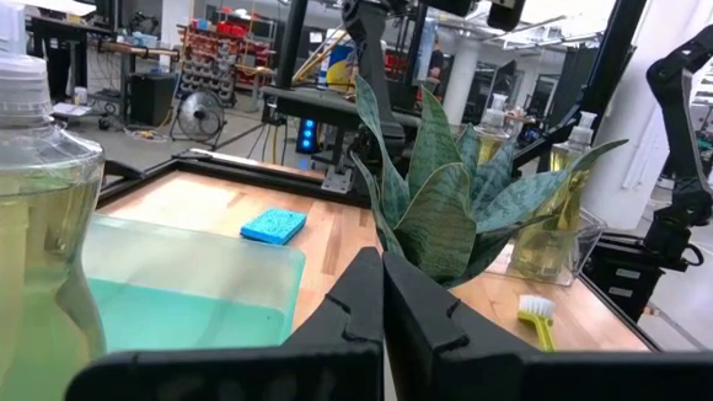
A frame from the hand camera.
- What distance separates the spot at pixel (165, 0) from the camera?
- 3.863 metres
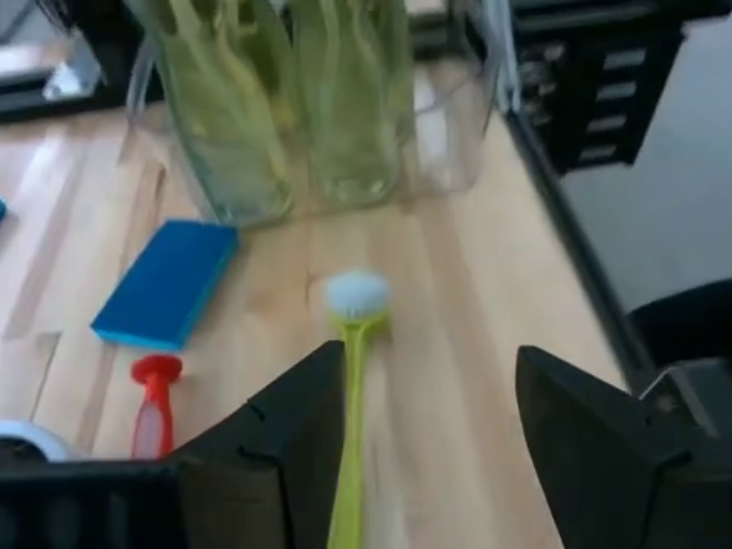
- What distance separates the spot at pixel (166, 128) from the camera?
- 0.341 metres
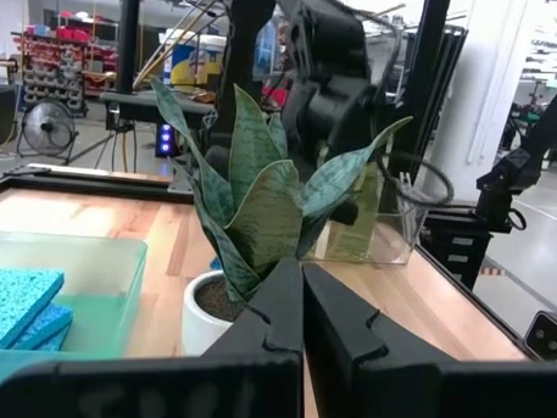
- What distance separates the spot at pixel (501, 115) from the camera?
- 3.173 metres
